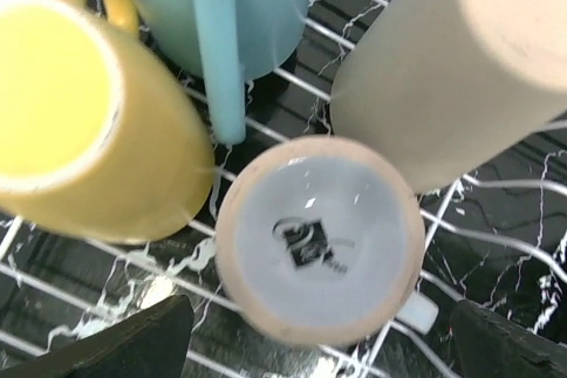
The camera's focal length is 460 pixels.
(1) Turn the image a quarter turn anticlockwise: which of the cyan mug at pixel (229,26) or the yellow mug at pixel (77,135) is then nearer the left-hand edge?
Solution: the cyan mug
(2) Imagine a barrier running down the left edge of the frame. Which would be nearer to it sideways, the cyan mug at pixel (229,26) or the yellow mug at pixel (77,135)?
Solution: the yellow mug
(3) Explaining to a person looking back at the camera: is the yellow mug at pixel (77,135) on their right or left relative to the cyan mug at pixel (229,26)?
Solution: right
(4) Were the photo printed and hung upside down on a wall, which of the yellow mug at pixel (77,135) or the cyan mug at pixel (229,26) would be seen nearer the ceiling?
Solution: the yellow mug
